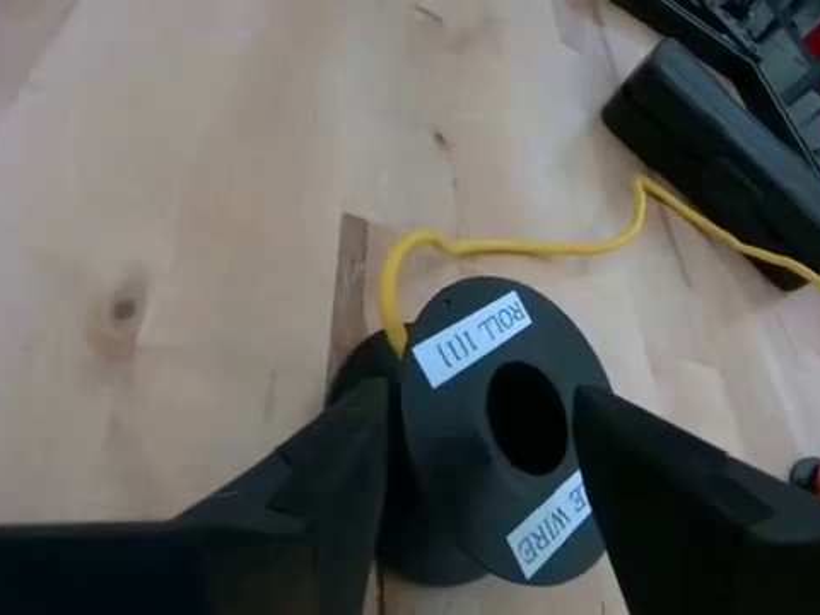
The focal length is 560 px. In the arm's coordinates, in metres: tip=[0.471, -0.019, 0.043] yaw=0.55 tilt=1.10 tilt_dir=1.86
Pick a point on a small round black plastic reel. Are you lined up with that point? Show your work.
Small round black plastic reel: at (487, 513)
Spot straight below the gripper: (474, 414)
Error right in the picture ≈ 0.005 m
Error up in the picture ≈ -0.018 m
Picture right, in the arm's axes = (cos(yaw), sin(yaw)) = (cos(0.55), sin(0.55)) = (0.853, 0.523)
Picture up, in the arm's axes = (-sin(yaw), cos(yaw)) = (-0.523, 0.853)
Move = error right × picture right + error up × picture up = 0.005 × (0.853, 0.523) + (-0.018) × (-0.523, 0.853) = (0.014, -0.013) m
Goal = tip + move = (0.471, -0.019) + (0.014, -0.013) = (0.485, -0.032) m
Length of the move = √(0.014² + (-0.013)²) = 0.019 m
Lined up (within 0.02 m)? 0.019 < 0.02, so yes
